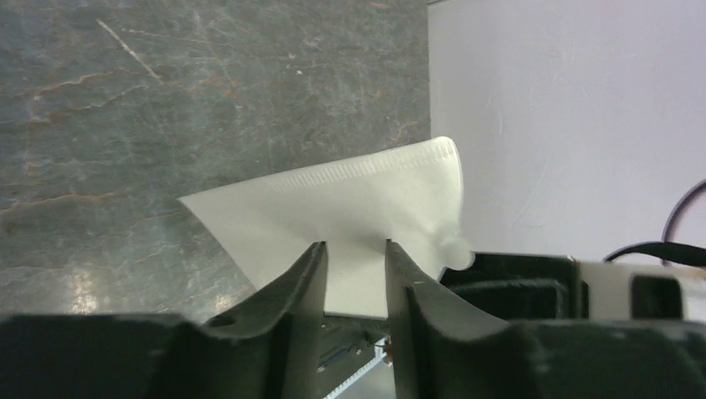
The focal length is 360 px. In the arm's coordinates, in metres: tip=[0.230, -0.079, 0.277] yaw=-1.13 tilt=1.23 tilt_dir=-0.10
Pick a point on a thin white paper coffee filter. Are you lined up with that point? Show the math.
Thin white paper coffee filter: pixel (351, 203)
Going straight down, the gripper lands at: (354, 245)
Offset right in the picture ≈ -0.006 m
Offset up in the picture ≈ 0.017 m
Picture right, in the arm's axes = (cos(yaw), sin(yaw)) = (cos(-1.13), sin(-1.13)) = (0.427, -0.904)
Picture up, in the arm's axes = (-sin(yaw), cos(yaw)) = (0.904, 0.427)
Move = offset right * picture right + offset up * picture up = -0.006 * (0.427, -0.904) + 0.017 * (0.904, 0.427) = (0.013, 0.013) m
Goal = tip + move = (0.230, -0.079) + (0.013, 0.013) = (0.243, -0.066) m
Length of the move = sqrt(0.013^2 + 0.013^2) = 0.018 m
Lined up (within 0.02 m)? 0.018 < 0.02, so yes
